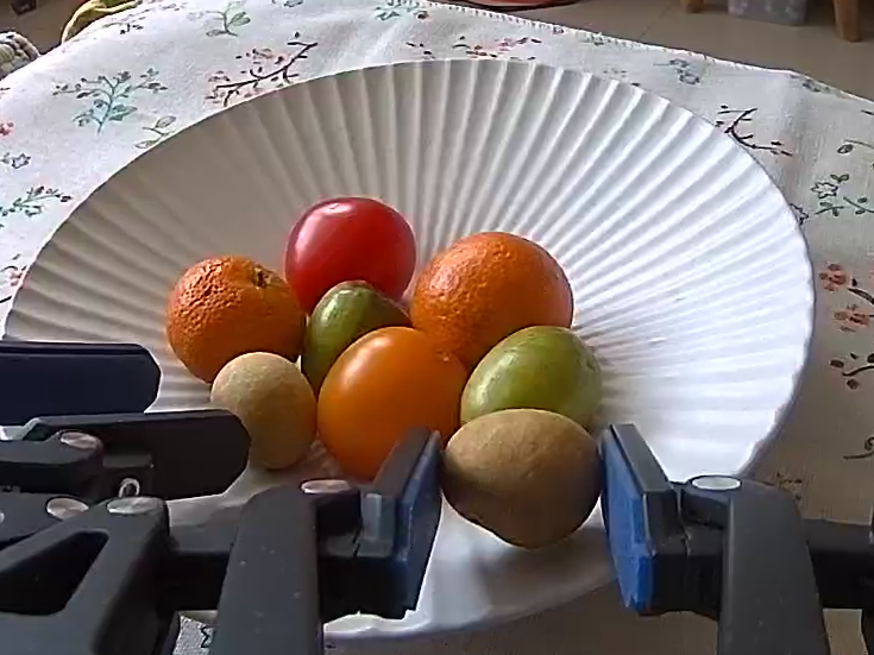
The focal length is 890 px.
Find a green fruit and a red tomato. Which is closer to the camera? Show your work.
Green fruit: at (534, 369), depth ≈ 18.5 cm
Red tomato: at (343, 240), depth ≈ 23.9 cm
Comparison: 18.5 < 23.9
Closer: green fruit
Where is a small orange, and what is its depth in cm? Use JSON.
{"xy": [230, 304], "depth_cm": 21.0}
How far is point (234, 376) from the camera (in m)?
0.19
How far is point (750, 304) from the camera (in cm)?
20.7
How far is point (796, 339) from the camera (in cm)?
18.8
